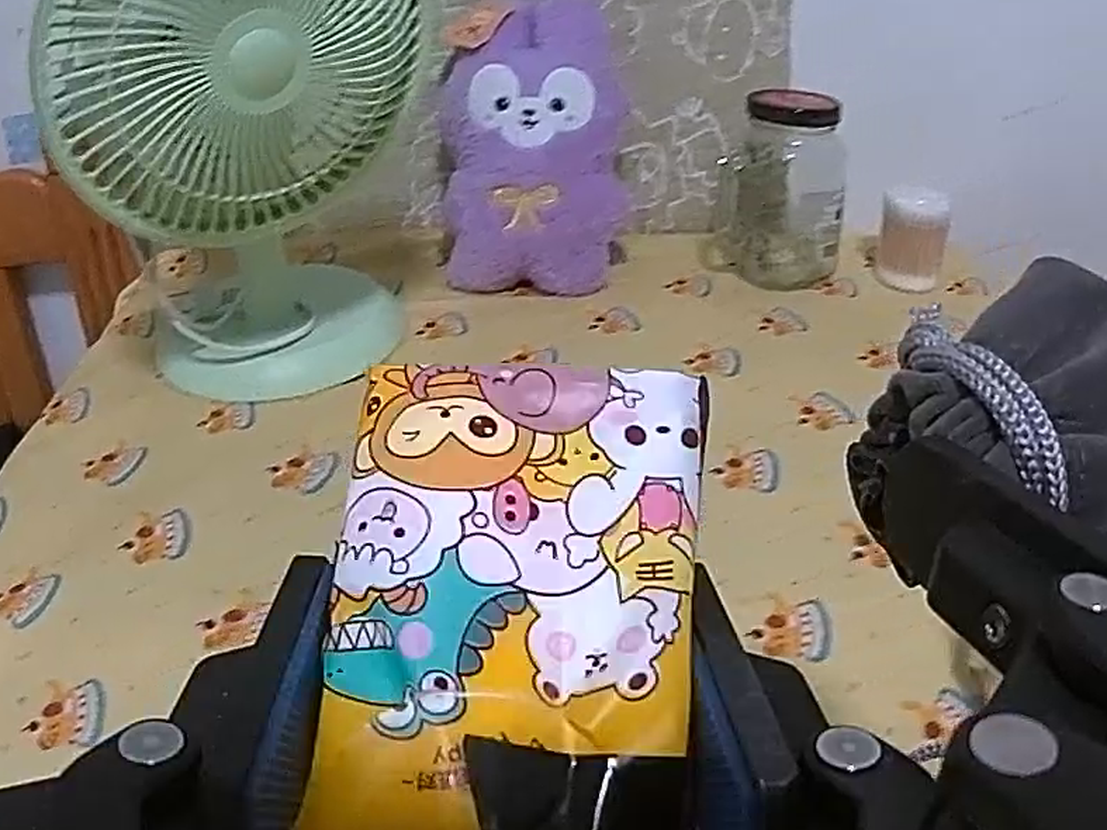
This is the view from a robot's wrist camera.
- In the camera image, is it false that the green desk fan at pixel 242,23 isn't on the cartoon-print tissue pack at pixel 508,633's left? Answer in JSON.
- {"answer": "yes"}
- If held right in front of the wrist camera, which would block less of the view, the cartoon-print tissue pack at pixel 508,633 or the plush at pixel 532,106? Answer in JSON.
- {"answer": "the cartoon-print tissue pack"}
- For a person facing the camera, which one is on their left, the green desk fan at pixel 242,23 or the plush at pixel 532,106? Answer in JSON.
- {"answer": "the plush"}
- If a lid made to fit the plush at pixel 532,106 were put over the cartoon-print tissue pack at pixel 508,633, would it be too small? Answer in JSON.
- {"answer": "no"}
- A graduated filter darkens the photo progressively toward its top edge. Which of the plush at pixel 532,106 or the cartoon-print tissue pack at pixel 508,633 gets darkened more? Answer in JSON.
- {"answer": "the plush"}
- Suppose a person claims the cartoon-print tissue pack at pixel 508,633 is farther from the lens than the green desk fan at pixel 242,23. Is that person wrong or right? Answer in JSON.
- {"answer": "wrong"}
